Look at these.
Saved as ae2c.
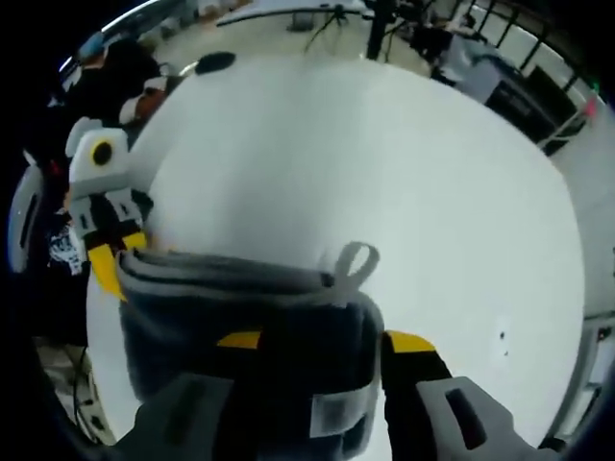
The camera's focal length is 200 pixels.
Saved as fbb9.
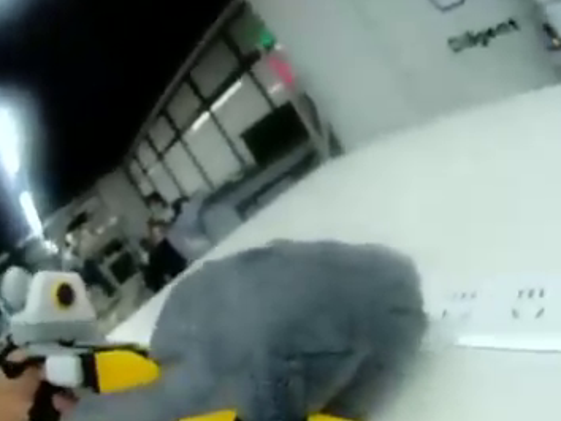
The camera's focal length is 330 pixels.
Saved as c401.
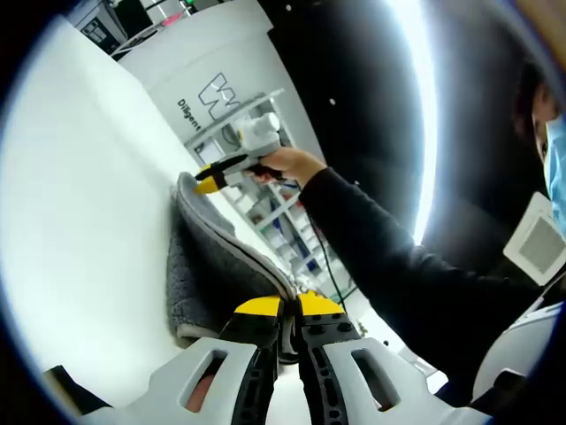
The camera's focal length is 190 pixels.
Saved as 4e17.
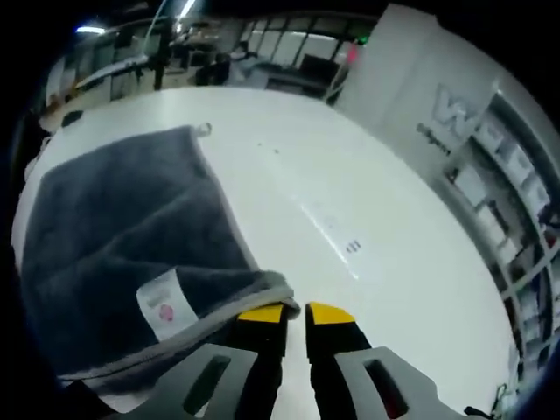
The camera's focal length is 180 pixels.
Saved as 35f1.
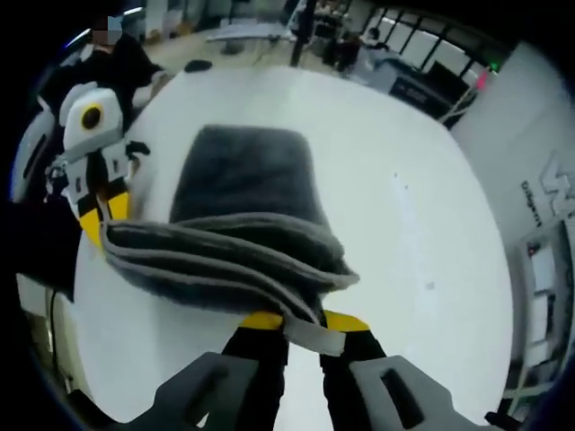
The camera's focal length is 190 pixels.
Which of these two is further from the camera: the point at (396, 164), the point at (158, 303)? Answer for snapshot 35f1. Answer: The point at (396, 164)
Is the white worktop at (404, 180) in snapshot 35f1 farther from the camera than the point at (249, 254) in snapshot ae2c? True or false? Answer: True
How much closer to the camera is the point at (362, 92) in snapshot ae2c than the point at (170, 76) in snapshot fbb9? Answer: 394.2 cm
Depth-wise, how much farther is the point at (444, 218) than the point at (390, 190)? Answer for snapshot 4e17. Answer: Approximately 6.3 cm
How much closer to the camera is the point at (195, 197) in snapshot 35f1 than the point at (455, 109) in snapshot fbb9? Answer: 180.2 cm
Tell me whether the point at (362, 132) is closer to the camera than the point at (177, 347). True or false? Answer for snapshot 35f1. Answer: False
